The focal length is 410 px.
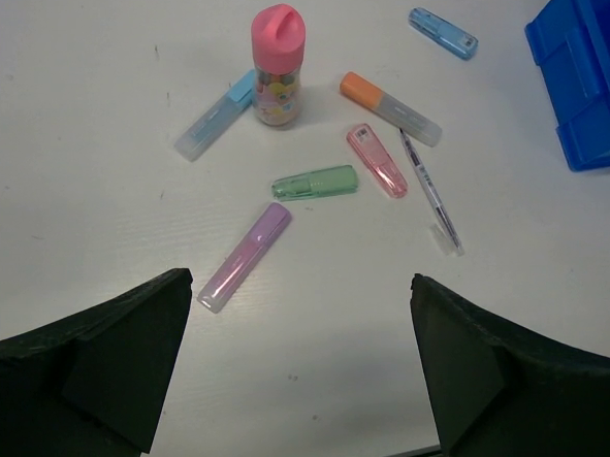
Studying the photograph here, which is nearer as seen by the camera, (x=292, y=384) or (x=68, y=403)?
(x=68, y=403)

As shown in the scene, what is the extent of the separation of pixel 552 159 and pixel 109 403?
0.490m

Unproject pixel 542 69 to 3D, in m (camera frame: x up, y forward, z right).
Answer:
(0.185, 0.465, 0.277)

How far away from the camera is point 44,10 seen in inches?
16.77

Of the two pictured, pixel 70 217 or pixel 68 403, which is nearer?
pixel 68 403

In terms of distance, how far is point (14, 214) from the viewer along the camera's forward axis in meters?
0.376

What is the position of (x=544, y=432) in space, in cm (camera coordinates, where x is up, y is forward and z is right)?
(-3.2, 6.2, 3.8)

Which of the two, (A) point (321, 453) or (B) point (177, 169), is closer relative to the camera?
(A) point (321, 453)

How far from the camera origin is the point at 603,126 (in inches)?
15.41

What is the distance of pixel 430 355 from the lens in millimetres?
121

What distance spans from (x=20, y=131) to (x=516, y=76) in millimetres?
531

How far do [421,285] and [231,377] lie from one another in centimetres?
27.7

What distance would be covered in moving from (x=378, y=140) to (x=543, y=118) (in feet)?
0.668

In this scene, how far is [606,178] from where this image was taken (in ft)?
1.459

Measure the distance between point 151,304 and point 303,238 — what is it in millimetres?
285

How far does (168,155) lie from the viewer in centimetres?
40.3

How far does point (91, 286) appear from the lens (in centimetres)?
36.8

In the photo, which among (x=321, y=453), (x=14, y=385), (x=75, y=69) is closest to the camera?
(x=14, y=385)

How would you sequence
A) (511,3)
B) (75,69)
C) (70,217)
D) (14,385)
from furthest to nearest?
(511,3) > (75,69) > (70,217) > (14,385)

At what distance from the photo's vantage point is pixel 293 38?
307mm

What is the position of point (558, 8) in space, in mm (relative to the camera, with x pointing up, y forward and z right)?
(235, 426, 271)

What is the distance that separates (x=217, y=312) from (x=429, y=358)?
11.05 inches

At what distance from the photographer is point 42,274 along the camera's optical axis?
36.6cm
